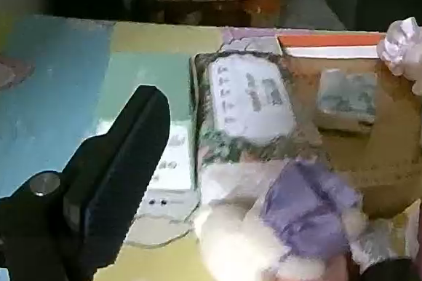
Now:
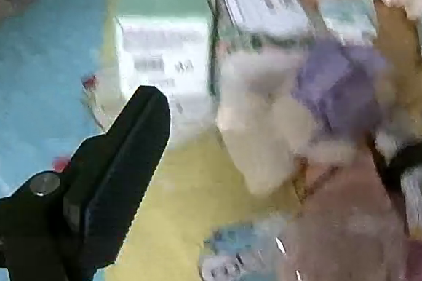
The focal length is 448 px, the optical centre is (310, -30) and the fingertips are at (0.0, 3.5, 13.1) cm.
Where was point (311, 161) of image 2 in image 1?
[280, 275]
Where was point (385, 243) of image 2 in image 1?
out of view
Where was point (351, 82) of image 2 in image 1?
[319, 213]
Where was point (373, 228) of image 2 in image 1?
out of view
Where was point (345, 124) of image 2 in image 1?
[313, 249]
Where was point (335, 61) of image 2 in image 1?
[303, 193]
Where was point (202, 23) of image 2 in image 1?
[185, 124]
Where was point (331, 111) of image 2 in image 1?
[298, 238]
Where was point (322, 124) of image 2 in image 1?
[289, 248]
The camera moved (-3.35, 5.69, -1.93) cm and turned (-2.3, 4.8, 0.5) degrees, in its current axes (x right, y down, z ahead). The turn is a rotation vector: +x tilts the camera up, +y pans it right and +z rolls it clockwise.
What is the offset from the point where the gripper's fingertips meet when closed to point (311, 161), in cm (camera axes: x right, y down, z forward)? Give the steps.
In image 1: (280, 275)
Lens distortion: too large to triangulate
Estimated depth ~ 22.9 cm
Right of the camera ~ 0.0 cm
Down from the camera ~ 10.4 cm
Offset = (right, down, depth) - fingertips = (0.0, 10.4, 22.9) - (0.0, 3.5, 13.1) = (0.0, 6.9, 9.8) cm
Is that point where the fingertips would close? no
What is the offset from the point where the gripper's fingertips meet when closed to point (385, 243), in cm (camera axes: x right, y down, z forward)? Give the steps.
In image 1: out of view, so can't triangulate
Estimated depth ~ 17.5 cm
Right of the camera ~ 3.4 cm
Down from the camera ~ 12.4 cm
Offset = (right, down, depth) - fingertips = (3.4, 12.4, 17.5) - (0.0, 3.5, 13.1) = (3.4, 8.9, 4.4) cm
Is that point where the fingertips would close? no
